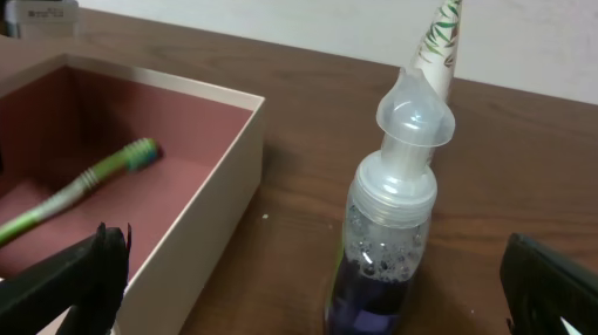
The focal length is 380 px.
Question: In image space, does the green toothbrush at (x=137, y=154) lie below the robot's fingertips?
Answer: no

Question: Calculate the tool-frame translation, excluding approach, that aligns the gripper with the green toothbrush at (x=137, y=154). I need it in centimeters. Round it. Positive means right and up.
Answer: (-16, -10)

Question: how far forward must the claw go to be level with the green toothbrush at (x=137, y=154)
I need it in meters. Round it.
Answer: 0.23

